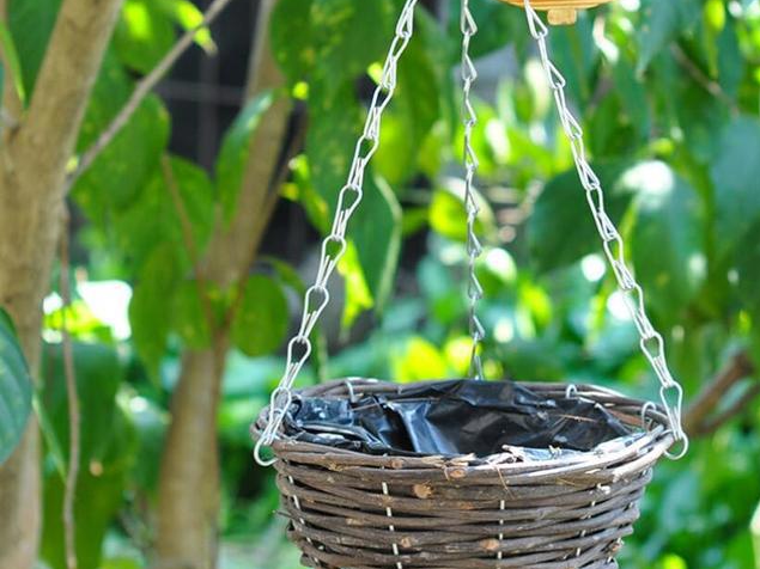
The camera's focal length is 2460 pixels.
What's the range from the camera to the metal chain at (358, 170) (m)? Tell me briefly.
1.54 metres from the camera.
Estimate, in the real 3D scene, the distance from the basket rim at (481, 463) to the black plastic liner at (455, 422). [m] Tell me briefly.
I'd say 0.24 metres.
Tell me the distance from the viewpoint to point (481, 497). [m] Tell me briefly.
I'd say 1.46 metres.
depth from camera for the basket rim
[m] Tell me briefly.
Its depth is about 1.46 metres.
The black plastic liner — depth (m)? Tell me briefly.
Roughly 1.70 metres from the viewpoint.
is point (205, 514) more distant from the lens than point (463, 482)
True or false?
true
